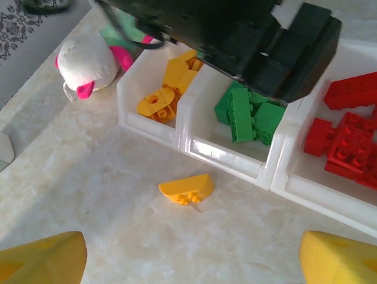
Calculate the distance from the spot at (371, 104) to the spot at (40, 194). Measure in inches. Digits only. 19.3
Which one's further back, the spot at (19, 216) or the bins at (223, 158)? spot at (19, 216)
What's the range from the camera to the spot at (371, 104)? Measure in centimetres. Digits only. 29.7
